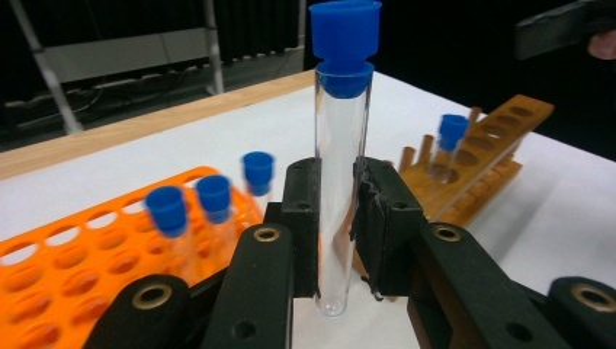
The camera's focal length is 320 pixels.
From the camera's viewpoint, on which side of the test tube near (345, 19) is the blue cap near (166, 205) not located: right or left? right
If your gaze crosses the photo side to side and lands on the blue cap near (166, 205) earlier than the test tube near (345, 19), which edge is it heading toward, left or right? right
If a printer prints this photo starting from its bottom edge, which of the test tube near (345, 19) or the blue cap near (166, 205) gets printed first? the blue cap
